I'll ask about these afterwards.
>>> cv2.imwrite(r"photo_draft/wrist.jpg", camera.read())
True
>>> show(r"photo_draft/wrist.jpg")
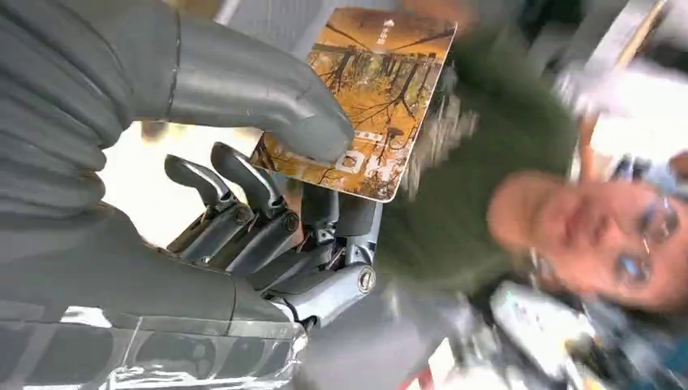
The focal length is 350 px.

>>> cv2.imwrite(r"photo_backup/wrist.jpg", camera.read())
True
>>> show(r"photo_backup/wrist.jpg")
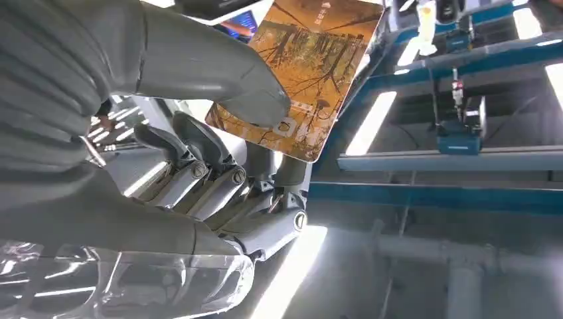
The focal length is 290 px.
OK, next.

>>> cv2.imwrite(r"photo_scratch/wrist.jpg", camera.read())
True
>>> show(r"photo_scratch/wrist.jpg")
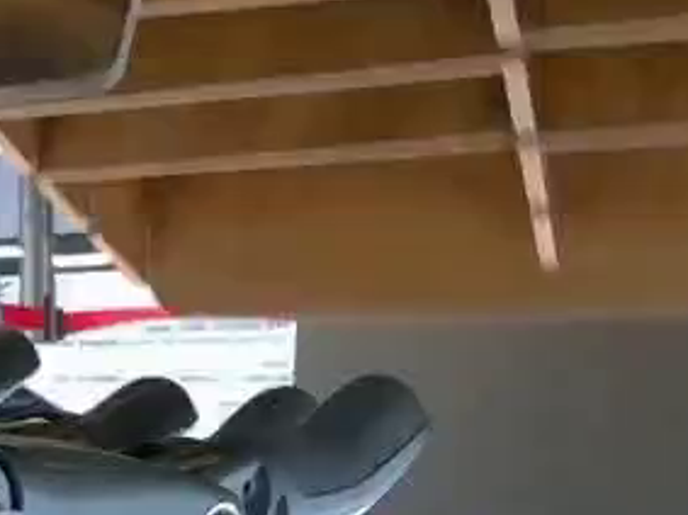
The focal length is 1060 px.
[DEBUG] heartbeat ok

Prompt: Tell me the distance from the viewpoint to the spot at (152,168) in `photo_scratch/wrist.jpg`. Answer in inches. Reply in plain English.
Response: Approximately 8.6 inches.

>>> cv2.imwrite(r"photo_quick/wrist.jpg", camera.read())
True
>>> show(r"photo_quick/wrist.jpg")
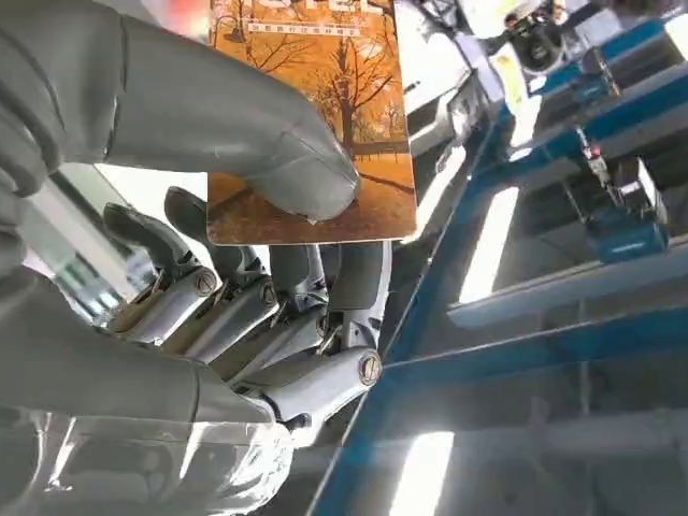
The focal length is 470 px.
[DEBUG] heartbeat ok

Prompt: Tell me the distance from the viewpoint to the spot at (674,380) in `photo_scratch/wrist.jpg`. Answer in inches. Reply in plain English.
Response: It's about 14.8 inches away.

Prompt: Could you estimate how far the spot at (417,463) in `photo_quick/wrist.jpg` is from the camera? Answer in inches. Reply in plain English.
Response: Approximately 80.8 inches.

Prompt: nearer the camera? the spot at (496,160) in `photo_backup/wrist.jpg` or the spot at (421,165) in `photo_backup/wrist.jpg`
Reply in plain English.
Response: The spot at (496,160) in `photo_backup/wrist.jpg` is closer.

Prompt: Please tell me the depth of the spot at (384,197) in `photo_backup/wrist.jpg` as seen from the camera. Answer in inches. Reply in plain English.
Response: Depth: 90.5 inches.

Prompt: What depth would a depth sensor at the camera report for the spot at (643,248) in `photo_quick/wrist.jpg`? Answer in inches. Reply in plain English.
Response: Approximately 75.2 inches.

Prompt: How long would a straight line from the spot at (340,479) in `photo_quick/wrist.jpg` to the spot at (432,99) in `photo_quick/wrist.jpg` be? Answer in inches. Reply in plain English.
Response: Close to 269.9 inches.

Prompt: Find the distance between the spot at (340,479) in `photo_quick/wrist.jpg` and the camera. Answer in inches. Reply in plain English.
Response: Estimated at 86.6 inches.

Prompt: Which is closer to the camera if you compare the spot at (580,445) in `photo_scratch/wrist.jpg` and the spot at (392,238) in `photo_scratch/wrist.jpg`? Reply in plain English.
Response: The spot at (392,238) in `photo_scratch/wrist.jpg` is the nearer one.

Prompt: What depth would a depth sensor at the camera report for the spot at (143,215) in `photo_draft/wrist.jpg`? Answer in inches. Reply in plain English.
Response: Close to 17.6 inches.

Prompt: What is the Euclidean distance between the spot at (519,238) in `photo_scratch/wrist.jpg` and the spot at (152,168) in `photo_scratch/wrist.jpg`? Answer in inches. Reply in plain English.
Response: Close to 3.5 inches.

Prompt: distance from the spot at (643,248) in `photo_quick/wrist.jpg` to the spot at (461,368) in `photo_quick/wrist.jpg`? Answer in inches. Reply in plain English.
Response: Close to 39.8 inches.

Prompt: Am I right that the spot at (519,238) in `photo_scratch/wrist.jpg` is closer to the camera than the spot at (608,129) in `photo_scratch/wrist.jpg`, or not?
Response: no

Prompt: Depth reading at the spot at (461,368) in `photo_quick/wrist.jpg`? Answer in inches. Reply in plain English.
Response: It's 95.1 inches away.

